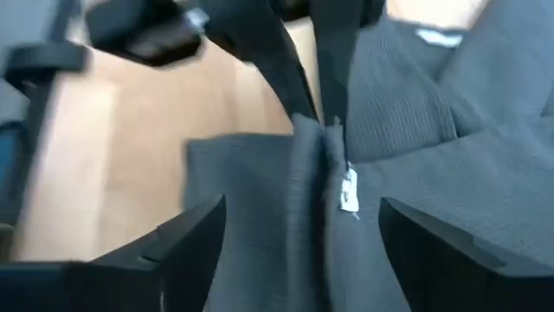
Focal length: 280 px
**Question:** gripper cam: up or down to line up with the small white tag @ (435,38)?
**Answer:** Up.

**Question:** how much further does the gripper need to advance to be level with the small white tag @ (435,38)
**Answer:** 20.1 cm.

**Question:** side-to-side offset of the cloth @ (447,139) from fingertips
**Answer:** 11.0 cm to the right.

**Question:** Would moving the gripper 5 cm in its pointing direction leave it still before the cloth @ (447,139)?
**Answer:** Yep.

